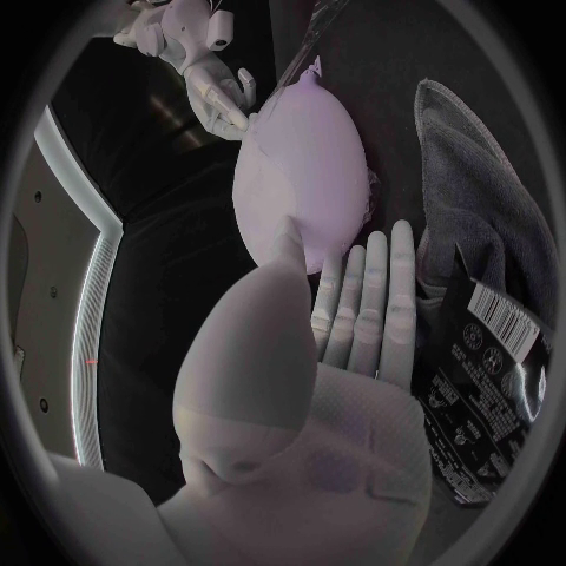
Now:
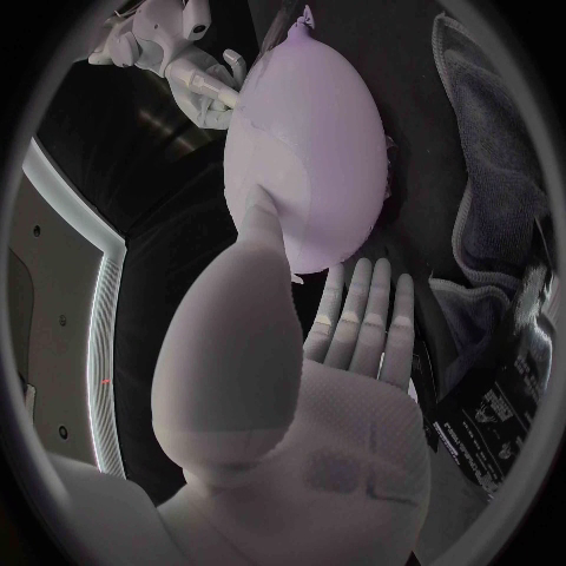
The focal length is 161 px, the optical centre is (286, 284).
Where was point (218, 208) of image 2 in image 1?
[218, 207]
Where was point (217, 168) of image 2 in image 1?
[221, 168]
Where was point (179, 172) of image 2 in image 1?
[184, 166]
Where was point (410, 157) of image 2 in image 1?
[390, 192]
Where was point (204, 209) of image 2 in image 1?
[204, 206]
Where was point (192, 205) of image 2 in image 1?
[193, 200]
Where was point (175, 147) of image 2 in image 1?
[182, 141]
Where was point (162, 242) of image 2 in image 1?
[159, 231]
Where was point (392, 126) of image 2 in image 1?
[378, 165]
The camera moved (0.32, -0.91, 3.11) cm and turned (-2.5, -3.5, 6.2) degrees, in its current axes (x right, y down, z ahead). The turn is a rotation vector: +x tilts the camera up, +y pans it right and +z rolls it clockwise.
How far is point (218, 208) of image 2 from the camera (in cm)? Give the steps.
Same point in image 1: (218, 207)
Lens distortion: too large to triangulate
Estimated depth ≈ 85.8 cm
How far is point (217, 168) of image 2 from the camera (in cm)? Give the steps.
Same point in image 1: (221, 168)
Lens distortion: too large to triangulate
Estimated depth ≈ 96.4 cm
